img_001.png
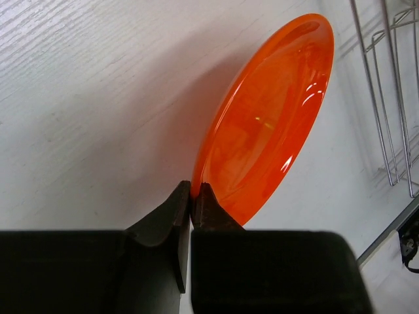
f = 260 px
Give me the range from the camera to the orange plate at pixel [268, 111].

7.1 in

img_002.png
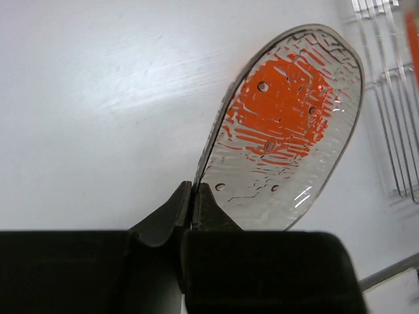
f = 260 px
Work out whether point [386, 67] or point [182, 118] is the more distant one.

point [386, 67]

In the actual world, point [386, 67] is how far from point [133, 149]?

16.7 in

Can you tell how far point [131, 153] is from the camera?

13.4 in

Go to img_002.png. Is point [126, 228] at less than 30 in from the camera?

yep

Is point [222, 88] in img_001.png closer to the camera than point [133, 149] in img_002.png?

yep

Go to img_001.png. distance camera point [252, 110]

6.7 in

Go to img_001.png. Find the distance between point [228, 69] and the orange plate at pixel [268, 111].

2.1 in

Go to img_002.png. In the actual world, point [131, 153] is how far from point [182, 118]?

3.2 in

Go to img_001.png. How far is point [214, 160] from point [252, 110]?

1.7 in

